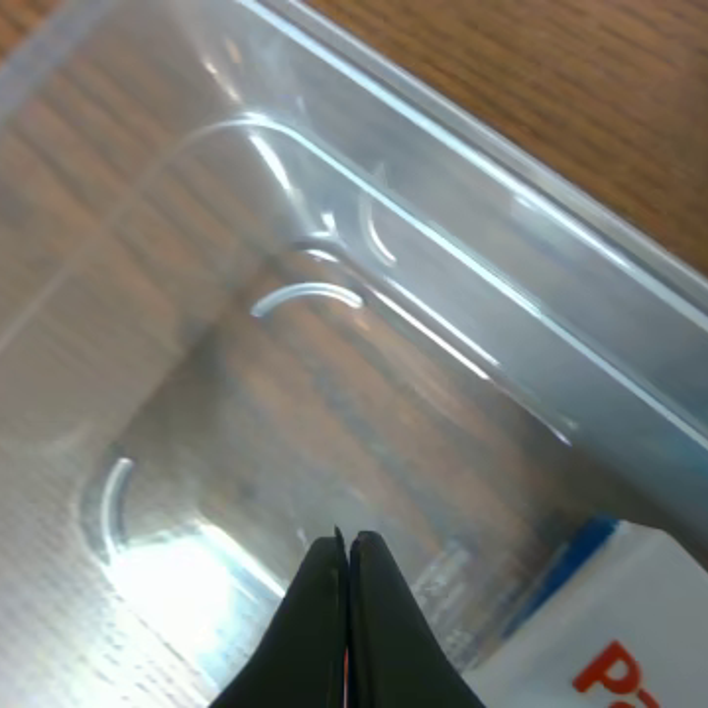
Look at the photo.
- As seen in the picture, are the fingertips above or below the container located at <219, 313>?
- below
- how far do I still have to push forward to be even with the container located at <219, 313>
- 10.3 cm
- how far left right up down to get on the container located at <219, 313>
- 3.8 cm to the left / 0.3 cm up
